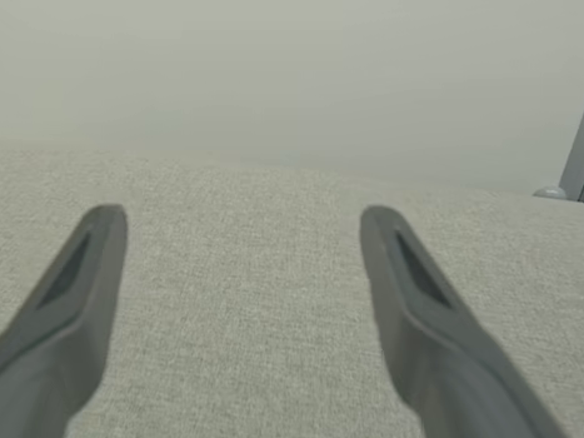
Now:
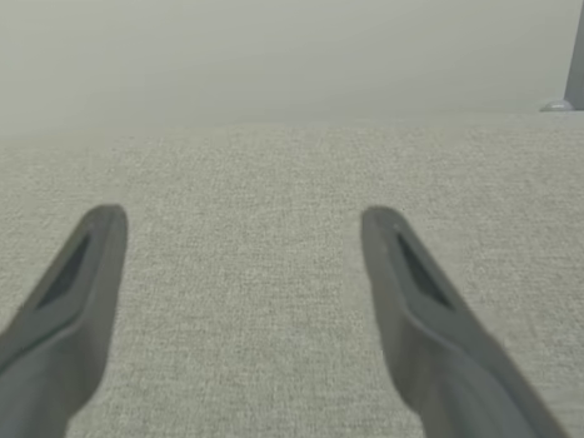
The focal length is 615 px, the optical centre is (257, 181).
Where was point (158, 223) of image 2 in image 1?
[166, 248]
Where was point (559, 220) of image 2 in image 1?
[546, 304]
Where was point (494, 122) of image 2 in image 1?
[494, 200]
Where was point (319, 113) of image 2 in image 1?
[323, 162]
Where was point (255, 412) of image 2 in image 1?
out of view
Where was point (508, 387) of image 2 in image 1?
on the gripper
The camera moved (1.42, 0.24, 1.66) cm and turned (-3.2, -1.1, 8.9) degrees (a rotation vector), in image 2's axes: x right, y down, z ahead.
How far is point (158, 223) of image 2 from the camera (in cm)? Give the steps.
Same point in image 1: (166, 248)
Lens distortion: small
Corrected for the turn = (166, 248) rotated by (3.2, 1.1, -8.9) degrees = (187, 226)
Parallax in x = 187 - 158 = 29 px
Pixels from centre = 187 - 257 = -70 px
Depth = (focal length * move right - pixels from centre * move ahead) / parallax = (615 * 1.42 - (-70) * 1.66) / 29 = (873.3 - (-116.2)) / 29 = 989.5 / 29 = 34.1 cm
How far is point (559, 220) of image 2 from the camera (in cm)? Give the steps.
Same point in image 1: (546, 304)
Lens distortion: small
Corrected for the turn = (546, 304) rotated by (3.2, 1.1, -8.9) degrees = (571, 223)
Parallax in x = 571 - 559 = 12 px
Pixels from centre = 571 - 257 = 314 px
Depth = (focal length * move right - pixels from centre * move ahead) / parallax = (615 * 1.42 - 314 * 1.66) / 12 = (873.3 - 521.24) / 12 = 352.06 / 12 = 29.3 cm
